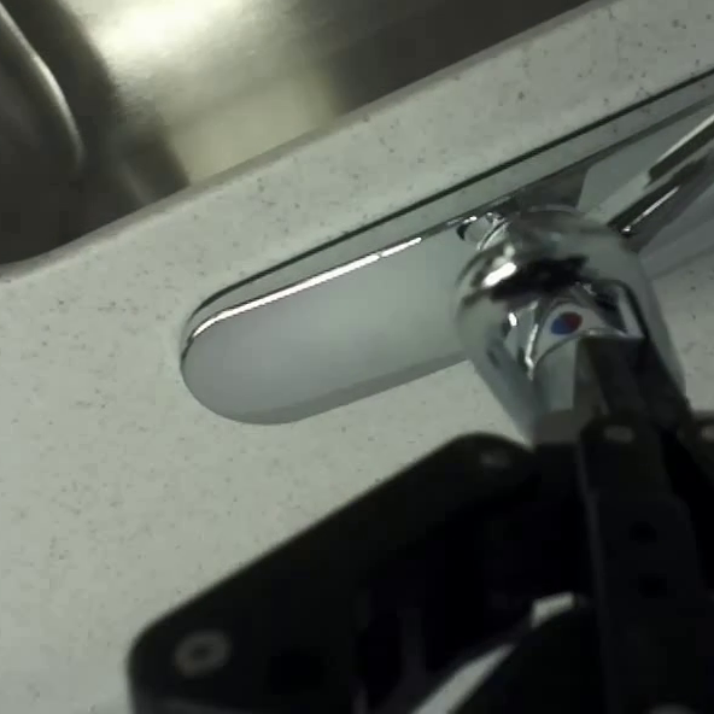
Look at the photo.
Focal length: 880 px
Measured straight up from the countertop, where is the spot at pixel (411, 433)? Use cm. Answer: 0.0
